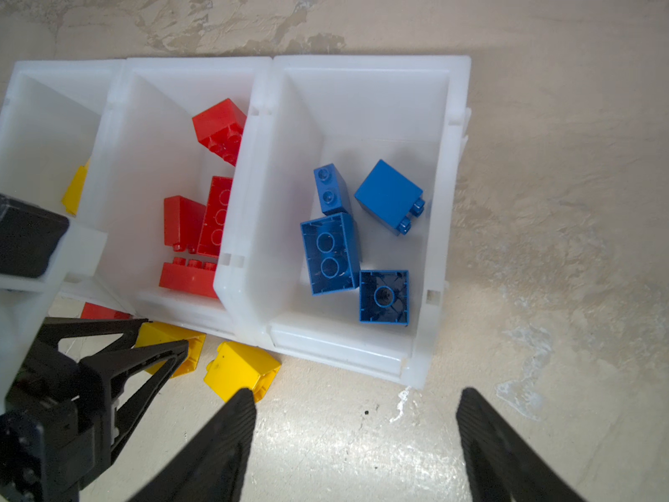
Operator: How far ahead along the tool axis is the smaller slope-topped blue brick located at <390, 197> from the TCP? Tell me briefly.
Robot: Close to 0.131m.
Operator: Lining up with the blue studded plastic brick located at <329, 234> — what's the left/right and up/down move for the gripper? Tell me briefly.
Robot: Approximately 0.020m left and 0.011m up.
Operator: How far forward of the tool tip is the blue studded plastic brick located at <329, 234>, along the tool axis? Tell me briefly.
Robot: 0.111m forward.
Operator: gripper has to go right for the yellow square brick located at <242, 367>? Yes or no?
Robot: No.
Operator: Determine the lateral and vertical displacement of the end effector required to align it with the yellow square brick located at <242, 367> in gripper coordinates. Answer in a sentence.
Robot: You'd move 0.086m left and 0.079m down.
